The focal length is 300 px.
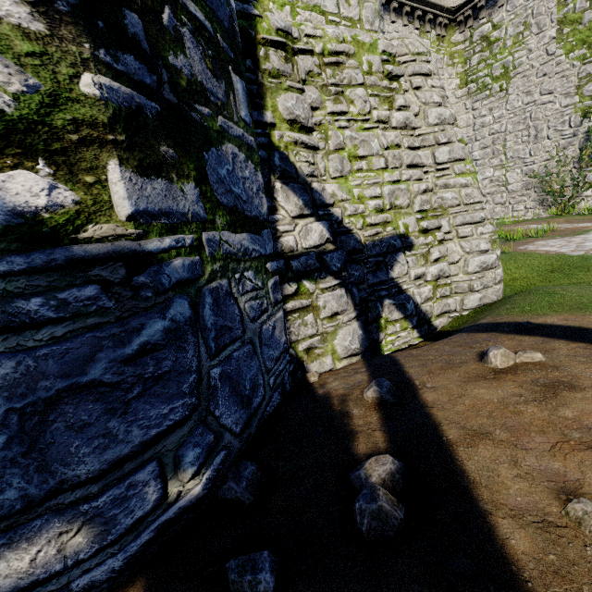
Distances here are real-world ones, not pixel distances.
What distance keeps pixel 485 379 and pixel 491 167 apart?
70.0 ft

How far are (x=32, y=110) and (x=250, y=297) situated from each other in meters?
2.03

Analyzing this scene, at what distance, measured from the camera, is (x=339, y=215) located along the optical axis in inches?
197

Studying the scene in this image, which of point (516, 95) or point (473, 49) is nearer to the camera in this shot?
point (516, 95)

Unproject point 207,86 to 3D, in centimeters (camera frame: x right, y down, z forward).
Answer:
(-77, -182, 256)

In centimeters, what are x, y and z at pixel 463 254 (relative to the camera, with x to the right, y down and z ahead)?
(341, -84, 602)

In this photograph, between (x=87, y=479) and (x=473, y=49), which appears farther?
(x=473, y=49)

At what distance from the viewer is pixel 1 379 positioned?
51.1 inches

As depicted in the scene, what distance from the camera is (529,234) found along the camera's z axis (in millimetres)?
11680

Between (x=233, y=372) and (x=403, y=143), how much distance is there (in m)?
5.55

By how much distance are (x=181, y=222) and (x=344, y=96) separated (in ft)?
15.6

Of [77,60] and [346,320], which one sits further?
[346,320]

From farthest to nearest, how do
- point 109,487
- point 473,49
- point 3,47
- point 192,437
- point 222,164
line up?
point 473,49 > point 222,164 > point 192,437 > point 109,487 > point 3,47

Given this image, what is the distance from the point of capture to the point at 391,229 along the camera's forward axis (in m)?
5.47

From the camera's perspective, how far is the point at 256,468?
2.22 m

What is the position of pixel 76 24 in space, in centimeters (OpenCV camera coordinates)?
(-106, -131, 143)

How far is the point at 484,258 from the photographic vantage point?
6066 millimetres

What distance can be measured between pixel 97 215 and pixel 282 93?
4.17 m

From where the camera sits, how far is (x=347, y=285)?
498 cm

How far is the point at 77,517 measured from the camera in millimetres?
1502

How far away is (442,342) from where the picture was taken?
4.34m

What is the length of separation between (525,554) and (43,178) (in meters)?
2.83

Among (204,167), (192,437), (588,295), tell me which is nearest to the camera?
(192,437)
